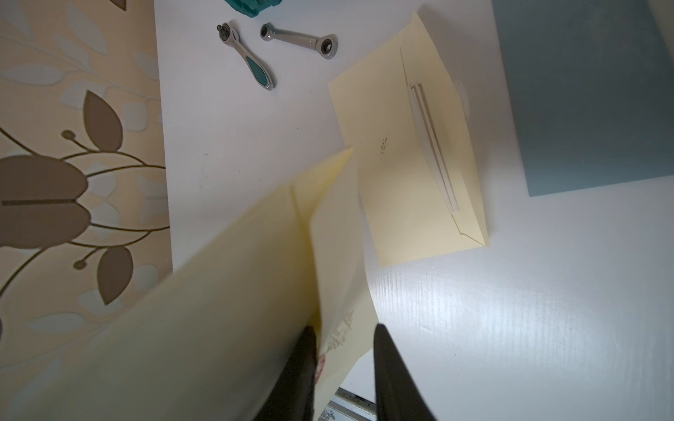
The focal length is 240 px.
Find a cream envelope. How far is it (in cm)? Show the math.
Location: (417, 170)
Opposite edges: (380, 46), (441, 254)
Apparent span = √((441 - 380)² + (254 - 46)²) = 217 px
Physical span ≈ 21.9 cm
Distance = focal length · physical span / apparent span = 240 · 21.9 / 217 = 24.2 cm
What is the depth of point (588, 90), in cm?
17.9
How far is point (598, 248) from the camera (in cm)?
18.2
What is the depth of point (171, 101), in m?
0.513
